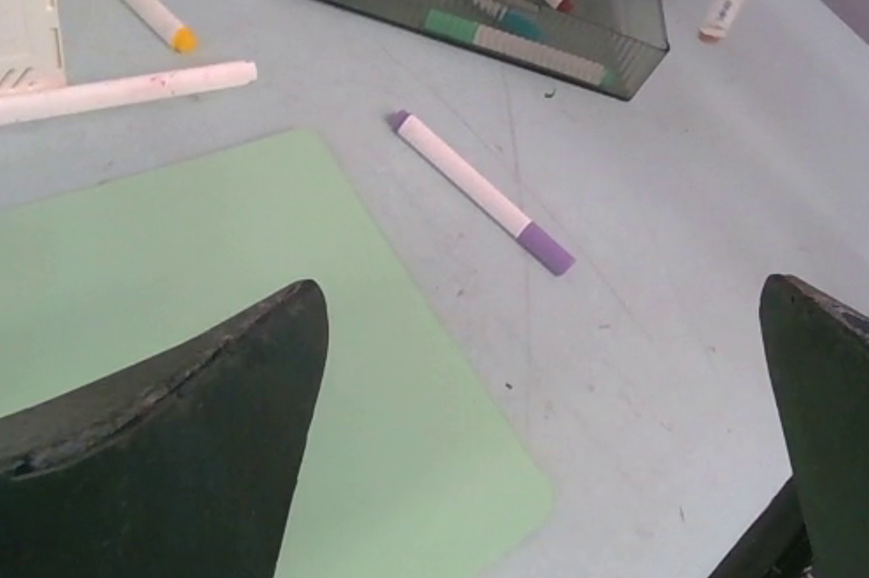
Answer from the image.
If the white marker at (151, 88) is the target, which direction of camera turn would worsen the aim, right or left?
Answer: right
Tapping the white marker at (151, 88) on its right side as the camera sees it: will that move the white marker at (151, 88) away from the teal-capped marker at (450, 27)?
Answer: yes
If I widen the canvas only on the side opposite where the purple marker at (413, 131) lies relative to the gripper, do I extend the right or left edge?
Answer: right
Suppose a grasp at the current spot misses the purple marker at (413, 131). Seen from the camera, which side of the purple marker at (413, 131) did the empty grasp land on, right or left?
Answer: right
